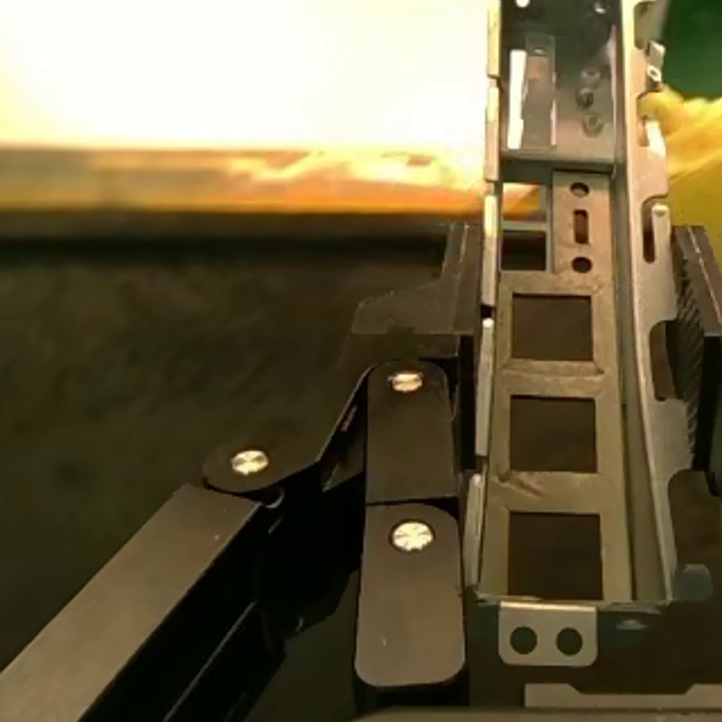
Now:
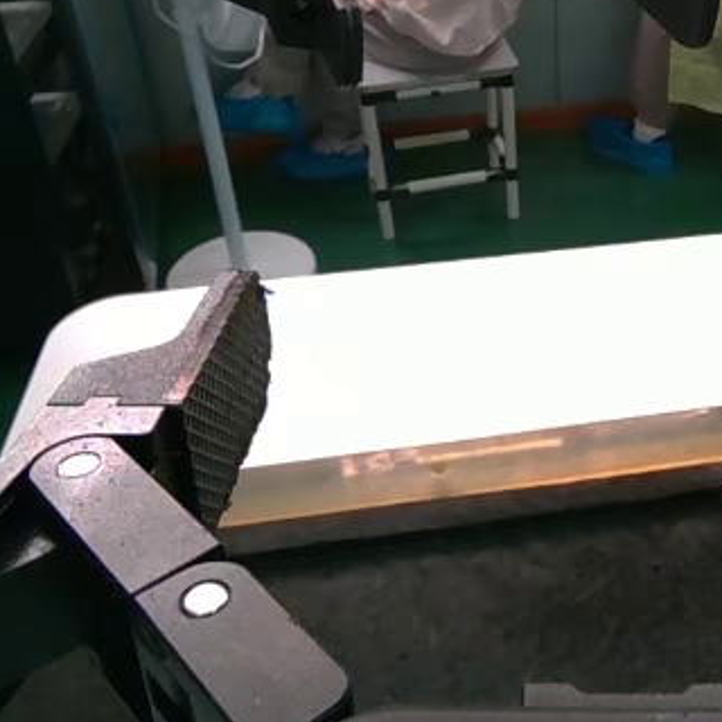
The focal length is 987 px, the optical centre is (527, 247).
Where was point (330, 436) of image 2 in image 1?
[12, 124]
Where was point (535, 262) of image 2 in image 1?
out of view
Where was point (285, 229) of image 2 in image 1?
out of view
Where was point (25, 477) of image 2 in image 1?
on the gripper
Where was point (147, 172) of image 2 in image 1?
out of view
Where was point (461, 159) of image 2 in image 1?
out of view
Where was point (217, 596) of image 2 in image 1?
on the gripper
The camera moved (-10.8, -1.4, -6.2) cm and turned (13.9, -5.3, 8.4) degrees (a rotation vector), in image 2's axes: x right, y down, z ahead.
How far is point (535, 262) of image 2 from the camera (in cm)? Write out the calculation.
In image 1: out of view, so can't triangulate
Estimated depth ~ 80.2 cm
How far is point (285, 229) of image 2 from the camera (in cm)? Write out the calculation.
In image 1: out of view, so can't triangulate
Estimated depth ~ 244.8 cm
